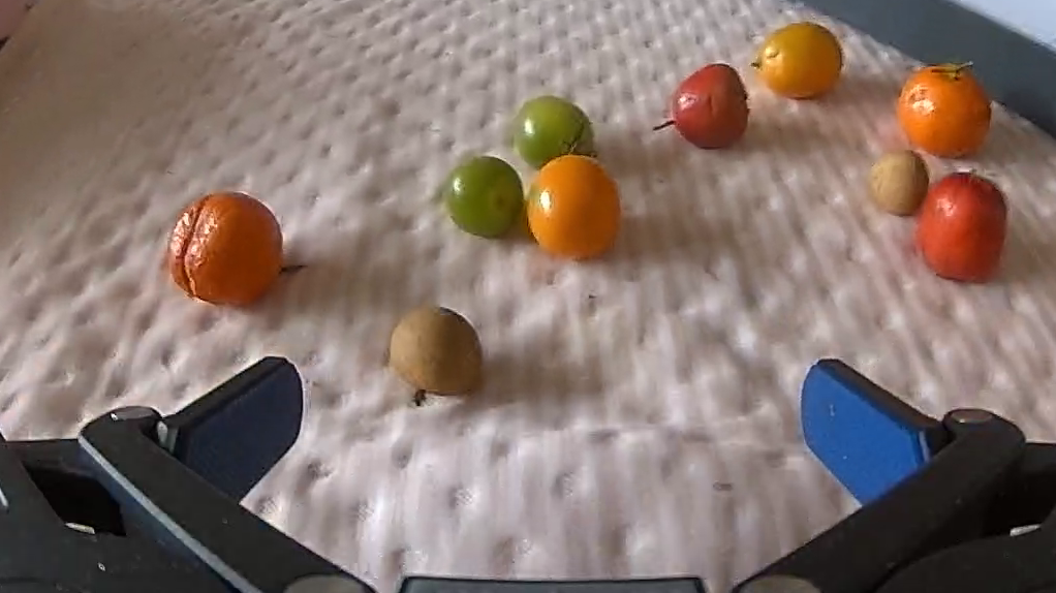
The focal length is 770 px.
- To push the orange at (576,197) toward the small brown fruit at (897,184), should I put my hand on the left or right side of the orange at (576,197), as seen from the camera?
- Left
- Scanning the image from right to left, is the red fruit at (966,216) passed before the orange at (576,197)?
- Yes
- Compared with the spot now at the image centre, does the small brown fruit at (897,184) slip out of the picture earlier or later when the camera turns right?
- Later
